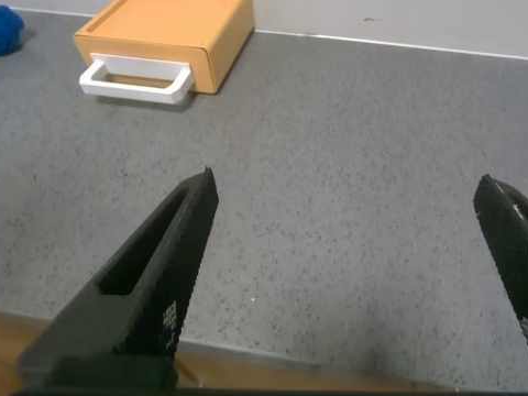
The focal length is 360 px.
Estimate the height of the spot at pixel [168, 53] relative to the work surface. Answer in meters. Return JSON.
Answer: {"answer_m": 0.065}
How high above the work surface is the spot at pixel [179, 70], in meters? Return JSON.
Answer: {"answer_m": 0.044}
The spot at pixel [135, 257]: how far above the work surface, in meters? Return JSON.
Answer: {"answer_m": 0.251}
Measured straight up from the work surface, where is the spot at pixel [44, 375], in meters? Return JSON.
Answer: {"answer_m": 0.263}
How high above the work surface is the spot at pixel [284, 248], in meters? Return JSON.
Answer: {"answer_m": 0.000}
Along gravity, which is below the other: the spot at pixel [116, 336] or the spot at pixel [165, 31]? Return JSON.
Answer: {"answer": "spot at pixel [165, 31]"}
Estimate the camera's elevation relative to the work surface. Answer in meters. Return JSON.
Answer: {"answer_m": 0.326}
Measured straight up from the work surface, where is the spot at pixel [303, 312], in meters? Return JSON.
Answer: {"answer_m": 0.000}
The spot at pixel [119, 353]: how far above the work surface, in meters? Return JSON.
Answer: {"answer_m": 0.259}
